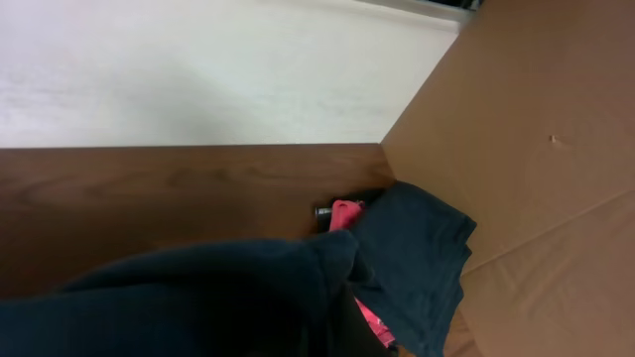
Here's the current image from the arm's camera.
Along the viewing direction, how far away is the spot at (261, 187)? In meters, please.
Approximately 0.718 m.
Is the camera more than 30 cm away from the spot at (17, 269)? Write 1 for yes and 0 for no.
1
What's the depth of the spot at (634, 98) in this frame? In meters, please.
I'd estimate 0.423 m.
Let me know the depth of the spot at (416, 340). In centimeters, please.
I'd estimate 51.0 cm.
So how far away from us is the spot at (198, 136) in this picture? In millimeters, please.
It's 702 mm away.
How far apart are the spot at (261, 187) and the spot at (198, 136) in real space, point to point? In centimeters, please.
It's about 17.6 cm.
